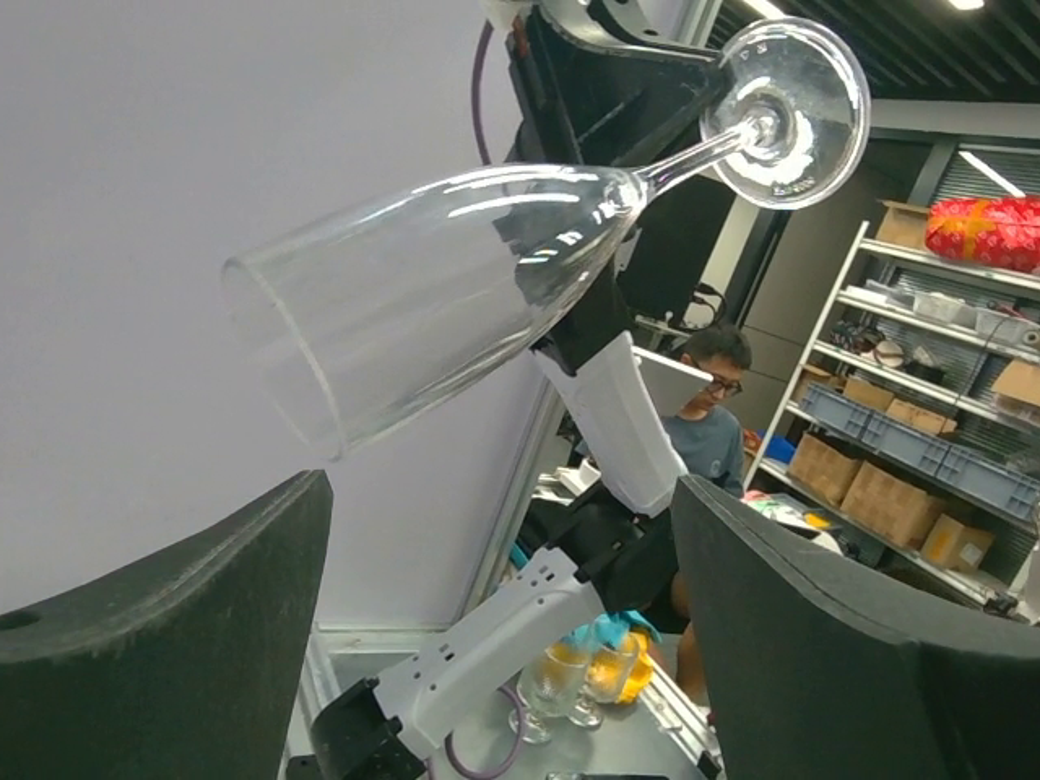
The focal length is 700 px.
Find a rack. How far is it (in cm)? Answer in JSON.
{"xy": [914, 268], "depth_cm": 391.0}
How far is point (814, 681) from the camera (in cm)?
8.1
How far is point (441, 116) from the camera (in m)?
0.710
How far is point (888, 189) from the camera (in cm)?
415.5
